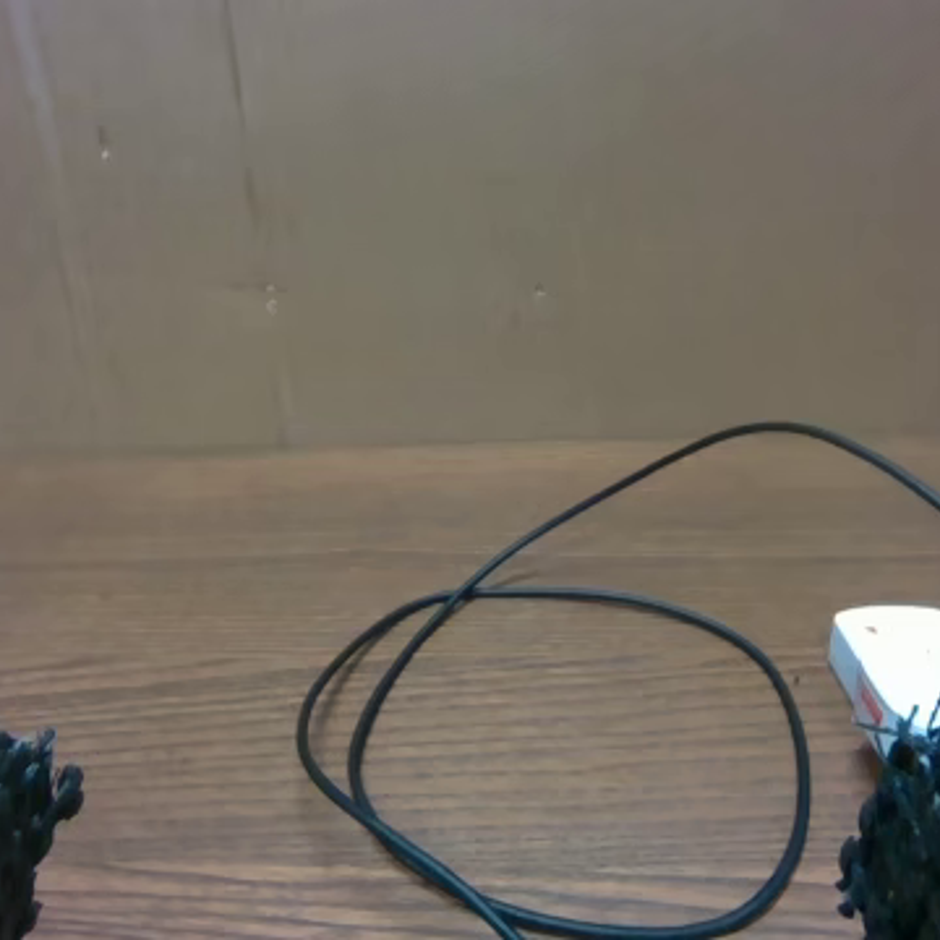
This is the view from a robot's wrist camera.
Can you tell me the distance from the gripper's fingers to the white power strip seen at <907, 651>? Answer in metres. Leave out the unit.
Answer:
0.296
